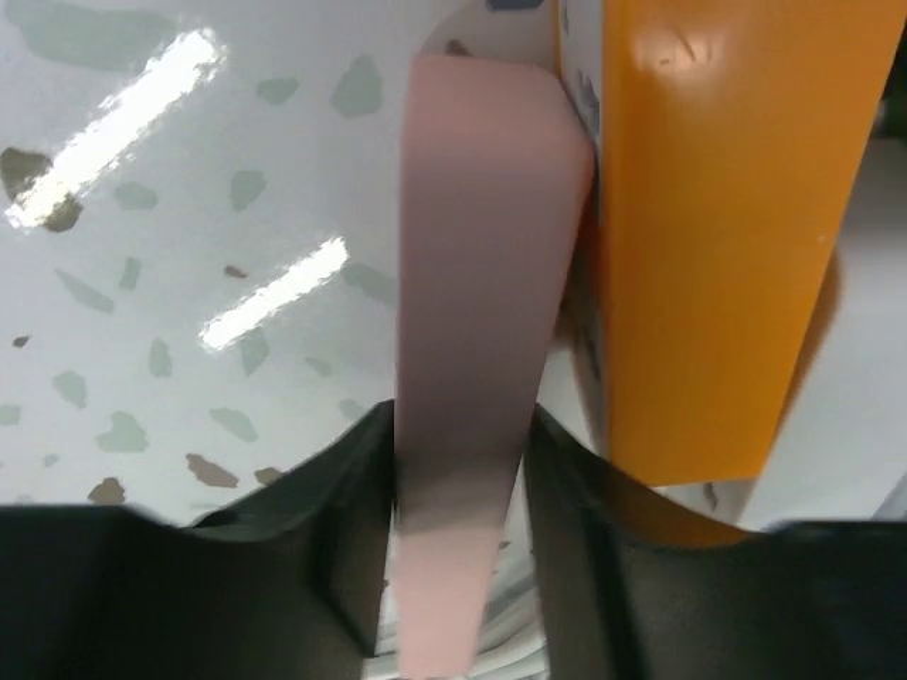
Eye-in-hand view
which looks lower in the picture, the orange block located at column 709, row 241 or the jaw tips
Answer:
The jaw tips.
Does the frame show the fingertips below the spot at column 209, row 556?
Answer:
No.
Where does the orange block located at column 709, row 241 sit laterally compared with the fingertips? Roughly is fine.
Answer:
Right 0.04 m.
